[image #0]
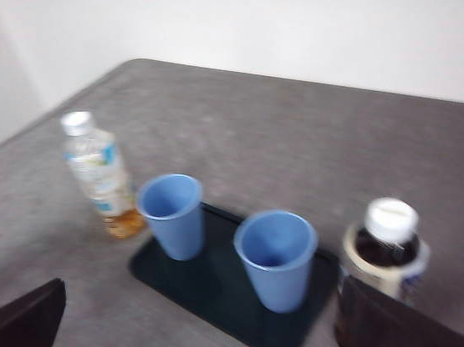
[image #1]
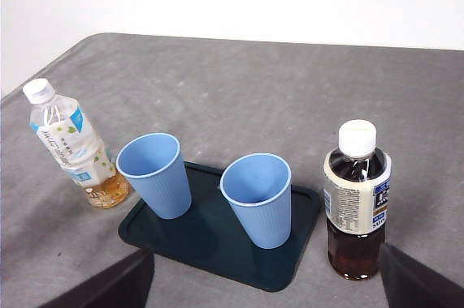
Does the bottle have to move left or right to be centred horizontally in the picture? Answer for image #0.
Right.
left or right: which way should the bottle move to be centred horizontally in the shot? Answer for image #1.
Right.
